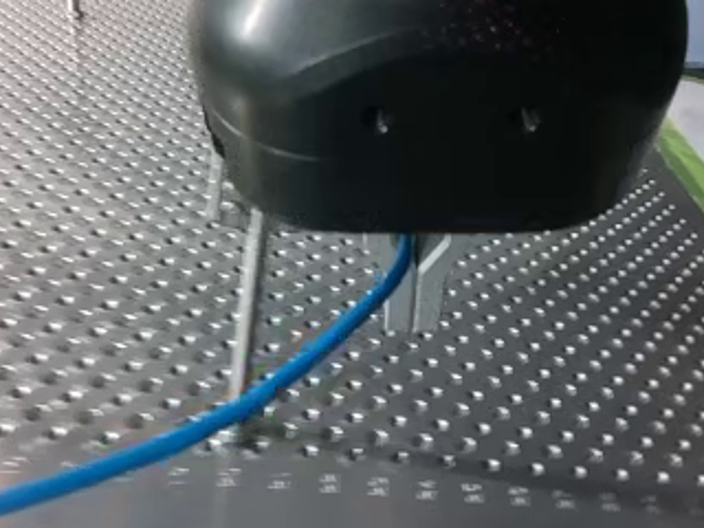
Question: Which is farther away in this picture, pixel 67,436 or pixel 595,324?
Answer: pixel 595,324

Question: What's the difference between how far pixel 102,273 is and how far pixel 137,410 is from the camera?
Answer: about 6.8 cm

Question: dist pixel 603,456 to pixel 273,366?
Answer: about 15.7 cm

